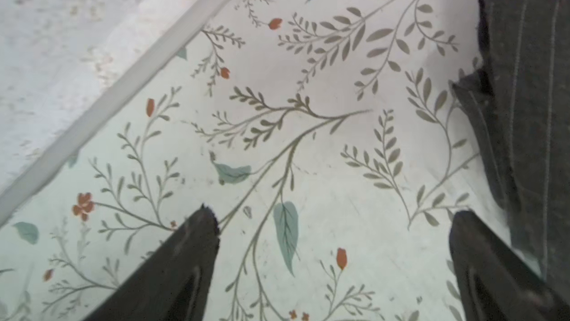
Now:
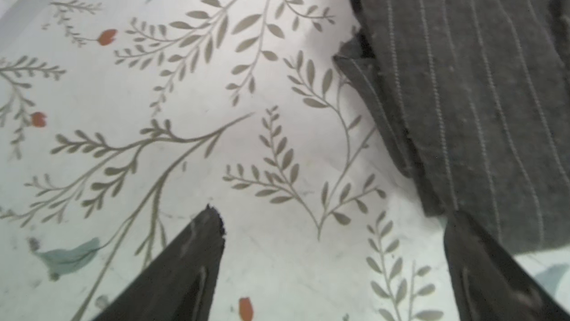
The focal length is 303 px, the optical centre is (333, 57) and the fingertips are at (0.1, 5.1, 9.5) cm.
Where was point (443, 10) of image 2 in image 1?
out of view
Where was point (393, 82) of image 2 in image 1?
[507, 124]
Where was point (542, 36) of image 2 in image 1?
out of view
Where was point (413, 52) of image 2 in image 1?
[533, 102]
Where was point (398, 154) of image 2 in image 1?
[497, 185]
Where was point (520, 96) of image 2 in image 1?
out of view
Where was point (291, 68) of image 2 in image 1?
[411, 81]
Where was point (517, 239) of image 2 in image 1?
out of view
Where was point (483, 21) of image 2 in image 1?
out of view
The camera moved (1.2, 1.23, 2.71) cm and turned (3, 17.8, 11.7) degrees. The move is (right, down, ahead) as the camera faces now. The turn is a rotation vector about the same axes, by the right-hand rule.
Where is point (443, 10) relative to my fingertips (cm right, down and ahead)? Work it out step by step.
In image 1: out of view, so can't triangulate
Depth by eye ≈ 11.5 cm
Right of the camera ≈ 4.2 cm
Down from the camera ≈ -1.6 cm
From the fingertips = (right, down, depth) − fingertips = (4.2, -1.6, 11.5) − (0.1, 5.1, 9.5) = (4.1, -6.7, 2.0) cm
Would the fingertips close on that exact spot? no
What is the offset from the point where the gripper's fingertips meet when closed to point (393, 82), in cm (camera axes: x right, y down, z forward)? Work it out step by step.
In image 1: (507, 124)
Lens distortion: small, but non-square pixels can throw off triangulation
Depth by eye ≈ 10.5 cm
Right of the camera = (x − centre x) × depth / focal length = (393 − 333) × 10.5 / 303 = 2.1 cm
Down from the camera = (y − centre y) × depth / focal length = (82 − 57) × 10.5 / 303 = 0.9 cm
From the fingertips = (right, down, depth) − fingertips = (2.1, 0.9, 10.5) − (0.1, 5.1, 9.5) = (2.0, -4.2, 1.0) cm
Would the fingertips close on that exact spot? no
